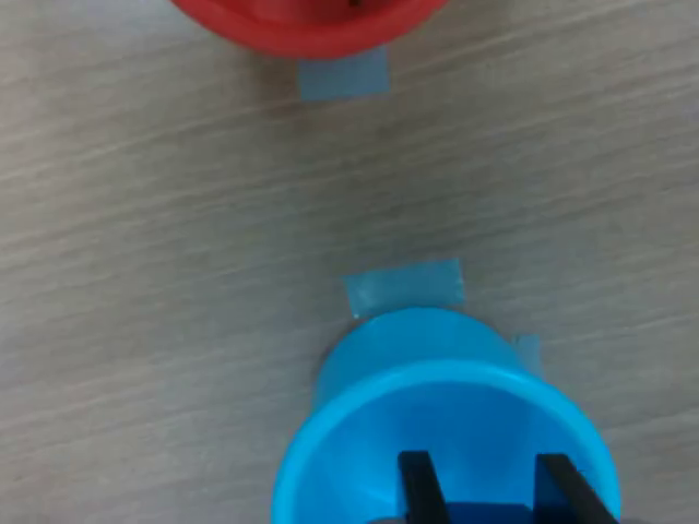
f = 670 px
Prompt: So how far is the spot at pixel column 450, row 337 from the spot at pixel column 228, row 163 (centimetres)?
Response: 10.1 centimetres

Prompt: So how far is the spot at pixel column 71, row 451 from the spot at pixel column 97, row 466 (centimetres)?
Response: 1.2 centimetres

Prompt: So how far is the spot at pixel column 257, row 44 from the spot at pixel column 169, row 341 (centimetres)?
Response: 13.7 centimetres

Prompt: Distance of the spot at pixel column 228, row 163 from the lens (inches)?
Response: 9.5 inches

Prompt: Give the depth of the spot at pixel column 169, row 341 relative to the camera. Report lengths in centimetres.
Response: 25.9 centimetres

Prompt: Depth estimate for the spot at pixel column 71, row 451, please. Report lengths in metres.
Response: 0.272 metres

